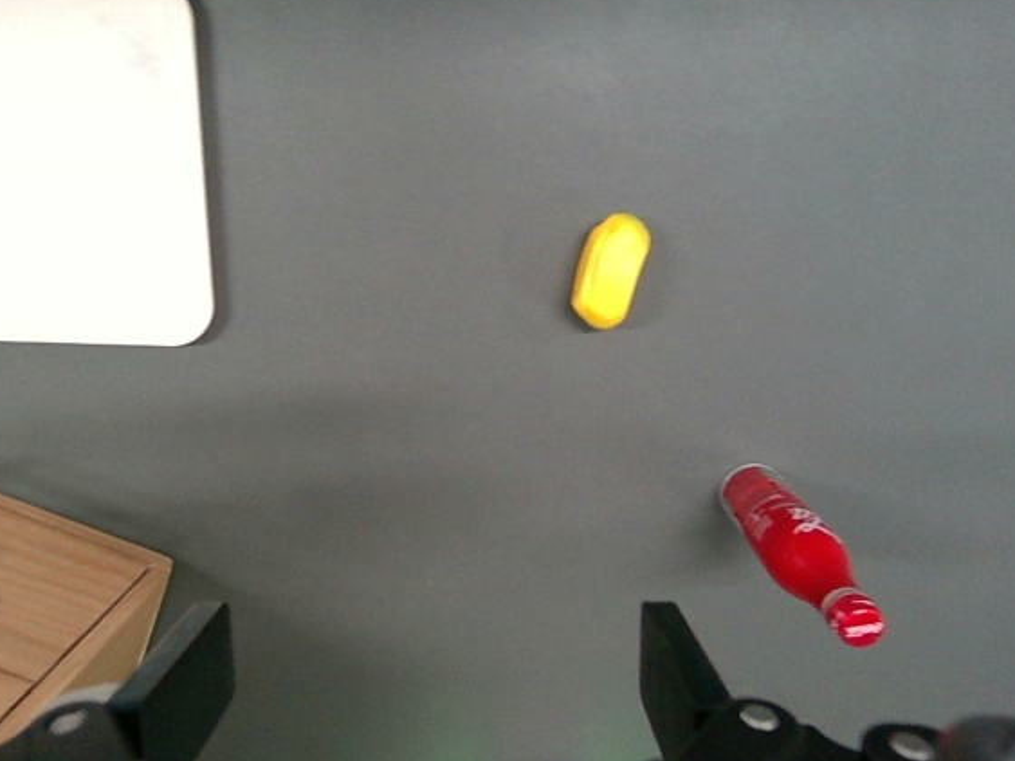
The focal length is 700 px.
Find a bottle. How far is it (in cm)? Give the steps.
Position in the image: (801, 552)
Edge pixels: (776, 582), (832, 531)
Size in pixels = √((832 - 776)² + (582 - 531)²) = 76 px
True size ≈ 4.9 cm
Distance = focal length × true size / size in pixels = 700 × 4.9 / 76 = 45.1 cm
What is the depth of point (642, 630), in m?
0.142
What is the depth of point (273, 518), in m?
0.584
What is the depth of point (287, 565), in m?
0.595
